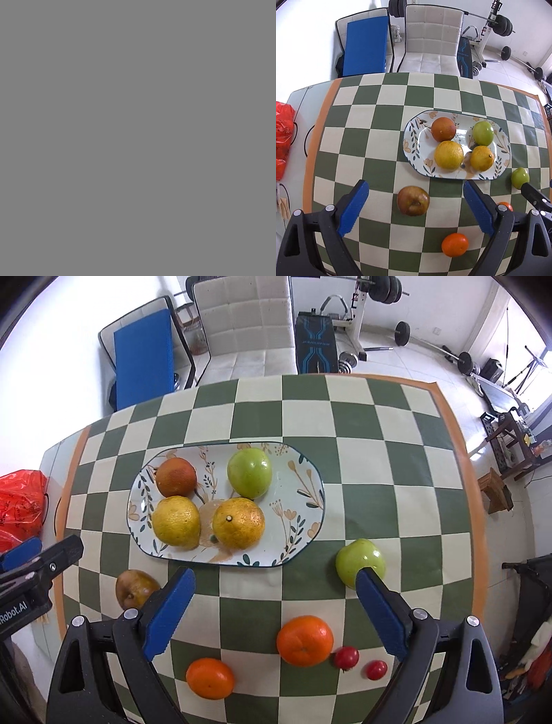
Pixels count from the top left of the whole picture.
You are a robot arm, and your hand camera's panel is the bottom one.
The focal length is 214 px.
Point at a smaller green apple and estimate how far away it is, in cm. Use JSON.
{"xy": [360, 560], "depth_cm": 20.6}
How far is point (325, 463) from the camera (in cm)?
28.1
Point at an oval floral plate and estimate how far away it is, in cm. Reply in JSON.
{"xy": [303, 496], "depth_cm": 25.8}
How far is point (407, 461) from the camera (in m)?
0.273
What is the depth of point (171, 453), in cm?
27.8
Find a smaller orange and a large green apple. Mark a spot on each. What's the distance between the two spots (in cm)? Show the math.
Smaller orange: pixel (210, 677), depth ≈ 18.3 cm
Large green apple: pixel (250, 472), depth ≈ 22.8 cm
Gap in the image plane ≈ 24.1 cm
Depth gap = 22.8 - 18.3 = 4.5 cm
Straight-line distance = √(gap in the image plane² + depth gap²) = √(24.1² + 4.5²) = 24.5 cm
